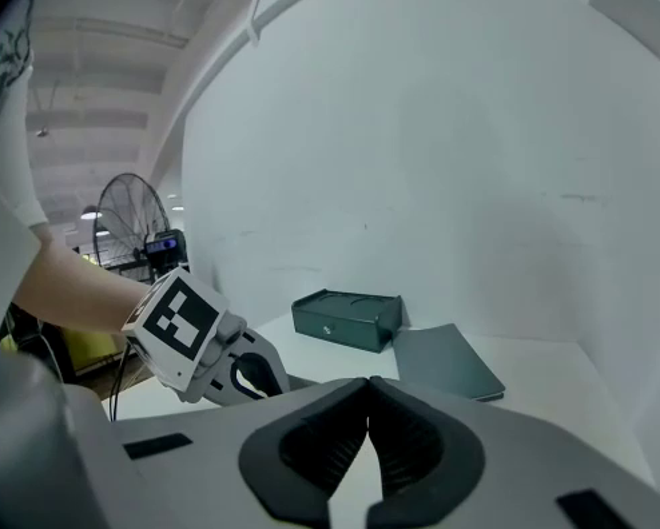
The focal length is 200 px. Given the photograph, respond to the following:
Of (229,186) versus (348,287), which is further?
(229,186)

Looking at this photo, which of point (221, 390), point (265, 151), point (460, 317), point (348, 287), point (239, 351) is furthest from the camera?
point (265, 151)

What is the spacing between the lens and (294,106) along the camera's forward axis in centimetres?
61.7

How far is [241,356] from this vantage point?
0.217 meters

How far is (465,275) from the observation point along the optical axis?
0.381 meters

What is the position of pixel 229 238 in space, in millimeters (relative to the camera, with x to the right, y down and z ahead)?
(-520, -135, 1009)

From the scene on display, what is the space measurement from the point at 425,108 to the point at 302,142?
1.282 feet

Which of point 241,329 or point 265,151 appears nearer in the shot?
point 241,329

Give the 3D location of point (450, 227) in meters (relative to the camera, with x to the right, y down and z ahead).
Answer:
(0.262, -0.084, 0.387)

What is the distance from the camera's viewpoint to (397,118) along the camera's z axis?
418mm

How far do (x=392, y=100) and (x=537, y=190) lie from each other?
402mm

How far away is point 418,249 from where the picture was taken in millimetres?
440

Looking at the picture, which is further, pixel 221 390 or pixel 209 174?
pixel 209 174

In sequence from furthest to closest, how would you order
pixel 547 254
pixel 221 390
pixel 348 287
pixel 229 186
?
pixel 229 186 > pixel 348 287 > pixel 547 254 > pixel 221 390

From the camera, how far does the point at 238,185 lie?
0.887m

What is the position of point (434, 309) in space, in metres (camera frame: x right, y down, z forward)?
(0.251, 0.108, 0.435)

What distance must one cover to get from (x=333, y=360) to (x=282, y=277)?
0.444 m

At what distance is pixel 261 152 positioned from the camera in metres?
0.756

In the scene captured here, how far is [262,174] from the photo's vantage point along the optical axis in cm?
76.3

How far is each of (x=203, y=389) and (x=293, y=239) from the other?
572 mm

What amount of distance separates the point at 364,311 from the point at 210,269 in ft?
3.836

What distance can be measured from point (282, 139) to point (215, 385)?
2.468ft

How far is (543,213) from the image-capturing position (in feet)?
0.855
